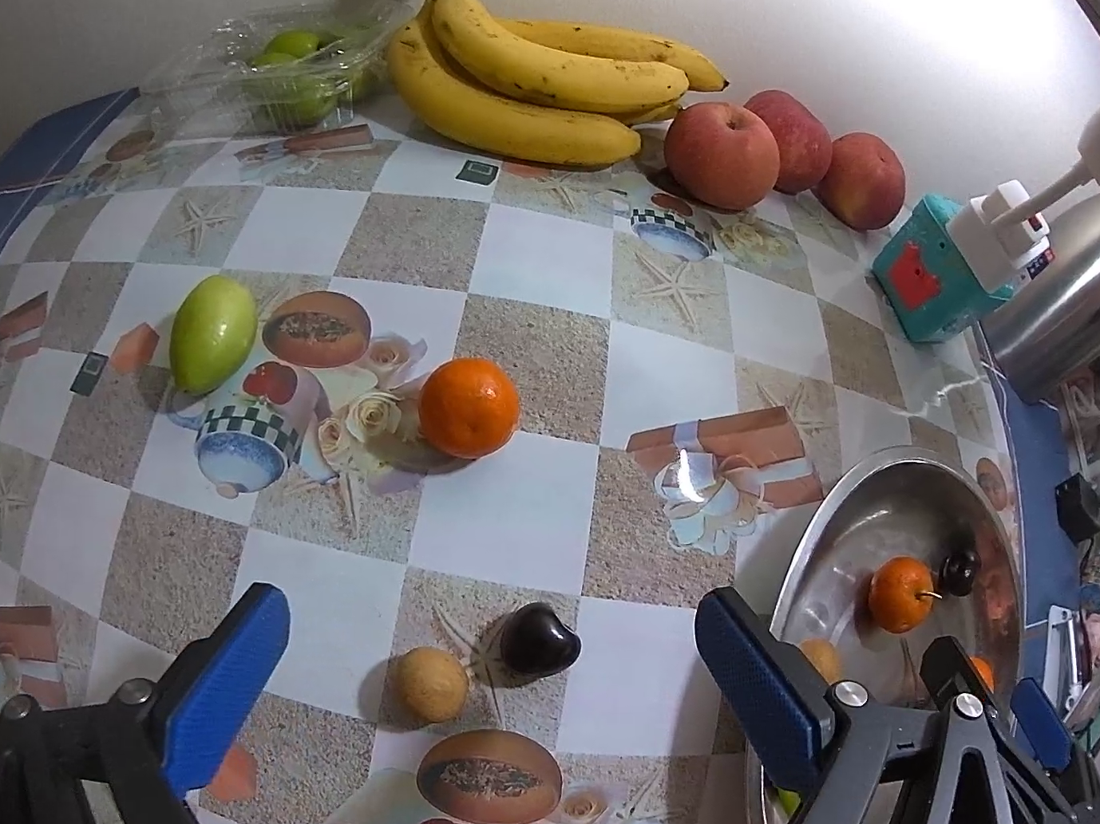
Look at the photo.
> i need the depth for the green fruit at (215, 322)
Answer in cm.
17.4 cm
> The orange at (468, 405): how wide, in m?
0.035 m
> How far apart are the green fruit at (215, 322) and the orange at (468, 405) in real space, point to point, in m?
0.111 m
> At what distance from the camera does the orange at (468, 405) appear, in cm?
16.7 cm
